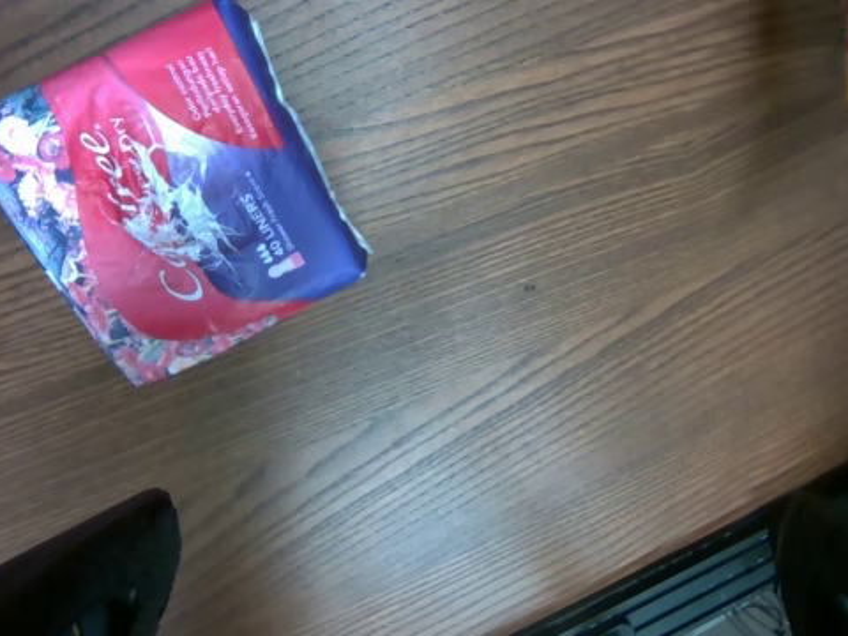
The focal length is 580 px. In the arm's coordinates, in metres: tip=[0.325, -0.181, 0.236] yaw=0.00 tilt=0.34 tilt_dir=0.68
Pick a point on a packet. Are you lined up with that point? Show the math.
Packet: pixel (142, 159)
Going straight down, the gripper lands at: (351, 277)
Gap right in the image ≈ -0.085 m
Gap up in the image ≈ 0.062 m
Image right, in the arm's axes = (cos(yaw), sin(yaw)) = (cos(0.00), sin(0.00)) = (1.000, 0.000)
Image up, in the arm's axes = (-sin(yaw), cos(yaw)) = (0.000, 1.000)
Move = gap right * image right + gap up * image up = -0.085 * (1.000, 0.000) + 0.062 * (0.000, 1.000) = (-0.085, 0.062) m
Goal = tip + move = (0.325, -0.181) + (-0.085, 0.062) = (0.240, -0.119) m
Length of the move = sqrt((-0.085)^2 + 0.062^2) = 0.105 m
Lined up (within 0.02 m)? 0.105 >= 0.02, so no
